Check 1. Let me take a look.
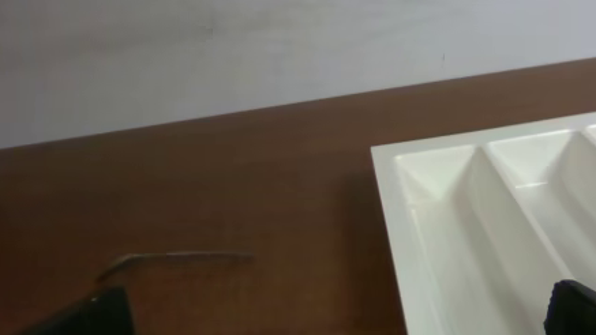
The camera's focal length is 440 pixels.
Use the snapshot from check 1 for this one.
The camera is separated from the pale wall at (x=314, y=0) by twenty-two inches.
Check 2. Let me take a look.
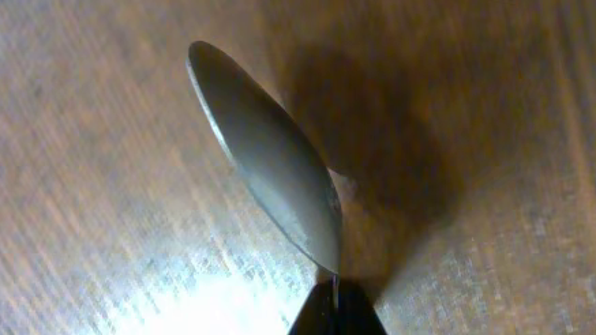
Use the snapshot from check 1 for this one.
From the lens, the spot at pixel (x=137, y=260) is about sixteen inches away.
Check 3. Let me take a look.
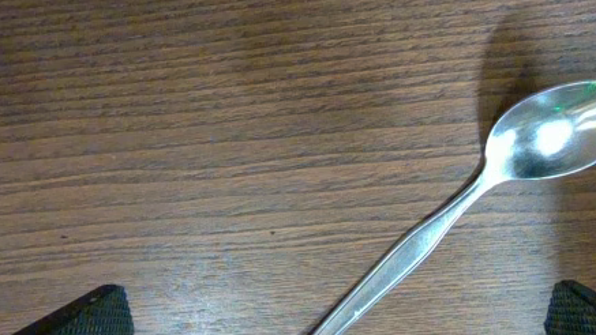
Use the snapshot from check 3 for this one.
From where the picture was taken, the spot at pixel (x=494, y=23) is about four inches away.
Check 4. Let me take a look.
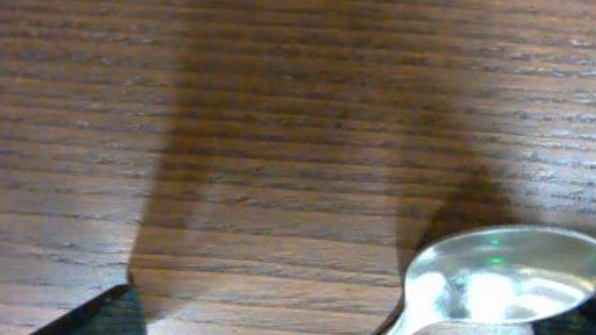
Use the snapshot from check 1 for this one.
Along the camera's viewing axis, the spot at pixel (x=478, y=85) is twenty-two inches out.
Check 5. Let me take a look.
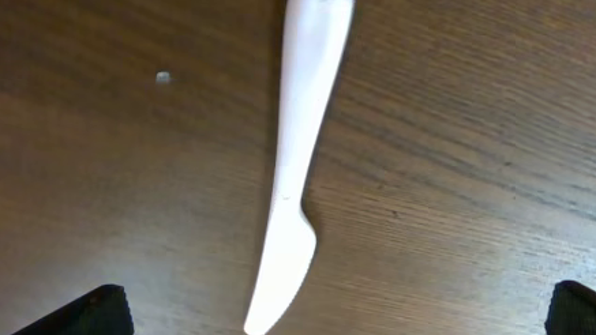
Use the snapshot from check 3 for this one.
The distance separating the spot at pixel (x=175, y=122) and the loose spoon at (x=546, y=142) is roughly four inches.
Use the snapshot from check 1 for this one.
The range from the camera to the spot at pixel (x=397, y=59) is twenty-three inches.
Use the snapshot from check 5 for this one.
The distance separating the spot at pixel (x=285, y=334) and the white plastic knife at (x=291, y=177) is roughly four inches.
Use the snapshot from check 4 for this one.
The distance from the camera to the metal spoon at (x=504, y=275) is three inches.
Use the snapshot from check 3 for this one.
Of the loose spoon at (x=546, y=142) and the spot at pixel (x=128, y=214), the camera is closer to the loose spoon at (x=546, y=142).
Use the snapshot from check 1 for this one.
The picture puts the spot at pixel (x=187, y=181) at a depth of twenty inches.
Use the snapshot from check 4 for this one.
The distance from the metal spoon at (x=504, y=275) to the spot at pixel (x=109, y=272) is three inches.
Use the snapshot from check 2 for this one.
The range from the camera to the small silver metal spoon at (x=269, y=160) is three inches.
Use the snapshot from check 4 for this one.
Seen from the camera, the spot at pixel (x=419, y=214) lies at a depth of three inches.
